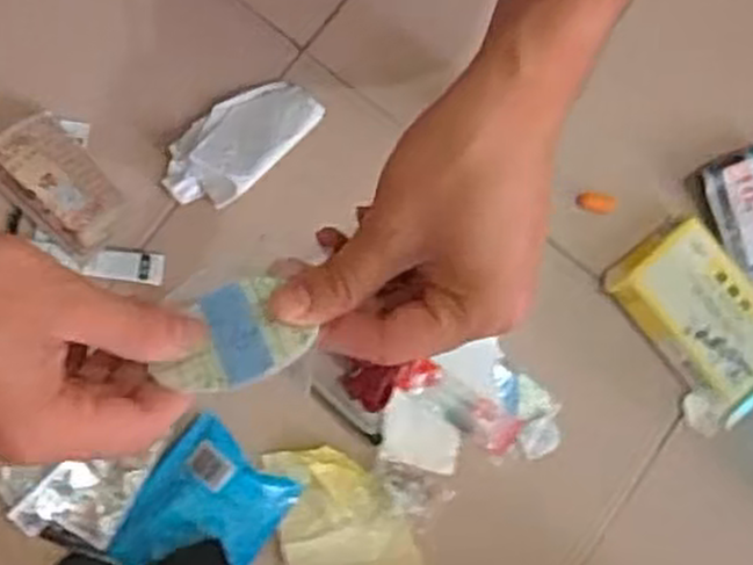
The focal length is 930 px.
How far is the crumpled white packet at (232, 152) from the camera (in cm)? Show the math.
Endpoints: (175, 202), (297, 85)
True size ≈ 12.8 cm
Size in the image = √((297 - 175)² + (202 - 85)²) = 169 px
Depth = focal length · true size / size in the image = 930 · 12.8 / 169 = 70.4 cm
